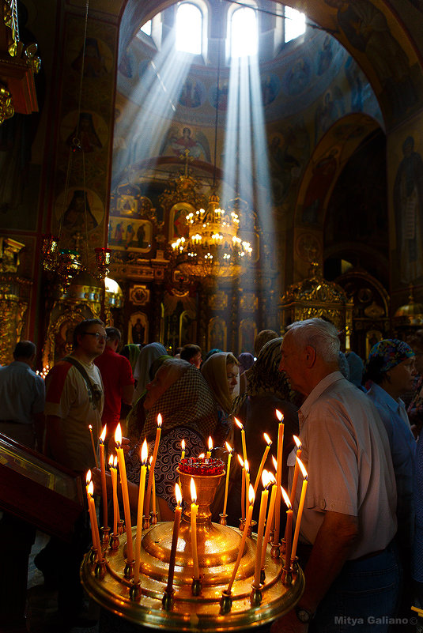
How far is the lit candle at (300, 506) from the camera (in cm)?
99.7
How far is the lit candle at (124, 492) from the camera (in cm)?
92.2
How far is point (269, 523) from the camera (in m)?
0.99
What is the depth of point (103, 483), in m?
1.07
